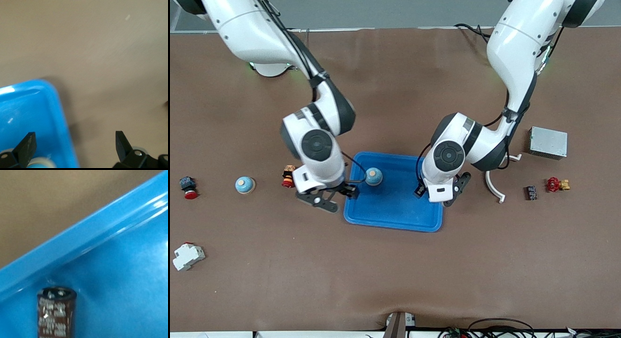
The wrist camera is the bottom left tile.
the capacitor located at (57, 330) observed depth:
18.7 cm
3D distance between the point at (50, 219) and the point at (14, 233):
3.0 cm
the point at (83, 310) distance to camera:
20.8 cm
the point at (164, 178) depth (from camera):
15.1 cm
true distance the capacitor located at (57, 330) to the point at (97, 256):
6.3 cm
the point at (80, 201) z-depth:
19.0 cm
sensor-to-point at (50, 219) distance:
19.5 cm
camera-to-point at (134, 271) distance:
19.7 cm
